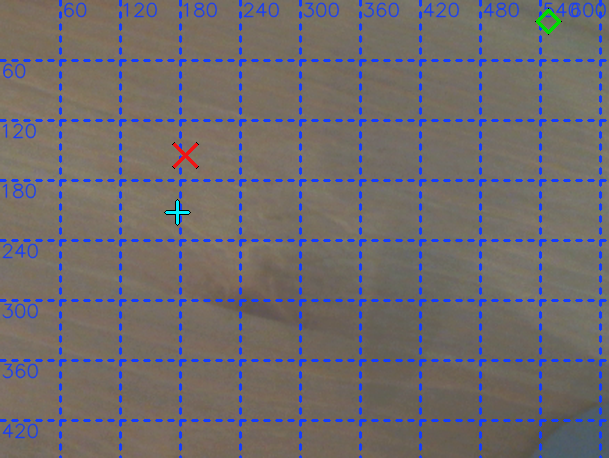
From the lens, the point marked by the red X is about 20.1 cm away.
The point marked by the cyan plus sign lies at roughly 19.9 cm from the camera.
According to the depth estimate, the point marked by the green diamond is 21.9 cm from the camera.
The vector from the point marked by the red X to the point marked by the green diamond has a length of 10.1 cm.
